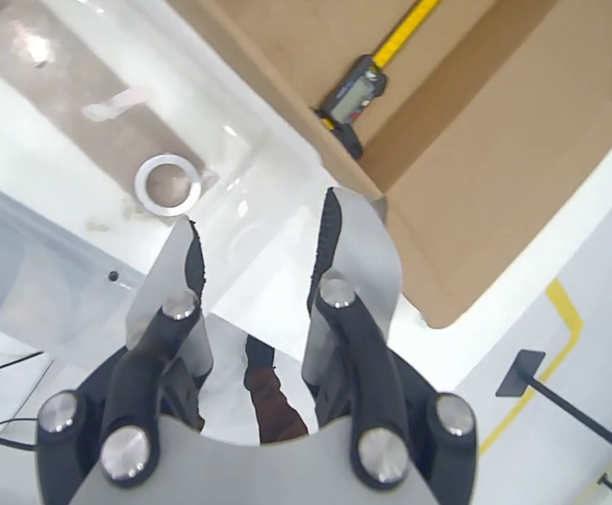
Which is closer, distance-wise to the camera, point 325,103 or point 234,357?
point 325,103

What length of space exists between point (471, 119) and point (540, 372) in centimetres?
232.9

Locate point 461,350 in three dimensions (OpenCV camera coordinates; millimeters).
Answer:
(209, 131, 494)

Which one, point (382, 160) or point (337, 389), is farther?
point (382, 160)

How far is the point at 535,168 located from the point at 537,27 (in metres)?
0.162

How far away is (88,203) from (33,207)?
1.58 inches

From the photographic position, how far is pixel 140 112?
9.20 inches

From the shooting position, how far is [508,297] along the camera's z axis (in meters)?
0.487

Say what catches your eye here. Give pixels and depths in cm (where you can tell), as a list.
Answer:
- caliper (411, 29): 28.3 cm
- metal ring (142, 185)
- cardboard box (518, 149): 34.2 cm

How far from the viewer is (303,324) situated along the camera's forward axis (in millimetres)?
375

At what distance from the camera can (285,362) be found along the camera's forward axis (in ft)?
4.415

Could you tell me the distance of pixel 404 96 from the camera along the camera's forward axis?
0.312m

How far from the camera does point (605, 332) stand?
2252 mm

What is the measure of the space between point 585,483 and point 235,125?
4.465m

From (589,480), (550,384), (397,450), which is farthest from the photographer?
(589,480)

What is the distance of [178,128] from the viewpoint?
0.818ft

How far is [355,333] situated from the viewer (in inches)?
3.23

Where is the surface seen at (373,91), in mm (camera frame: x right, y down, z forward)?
(58, -136, 285)
